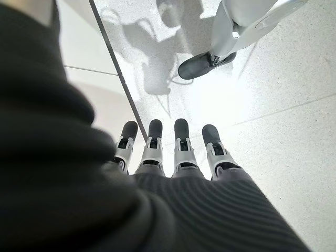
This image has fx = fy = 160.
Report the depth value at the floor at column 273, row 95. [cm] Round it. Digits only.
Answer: 47
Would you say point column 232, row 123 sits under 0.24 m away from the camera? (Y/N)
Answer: N
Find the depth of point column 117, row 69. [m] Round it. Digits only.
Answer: 0.47
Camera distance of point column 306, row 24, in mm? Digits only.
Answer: 413
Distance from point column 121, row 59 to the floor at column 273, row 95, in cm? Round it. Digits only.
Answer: 51
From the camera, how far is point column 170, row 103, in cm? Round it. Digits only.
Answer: 55
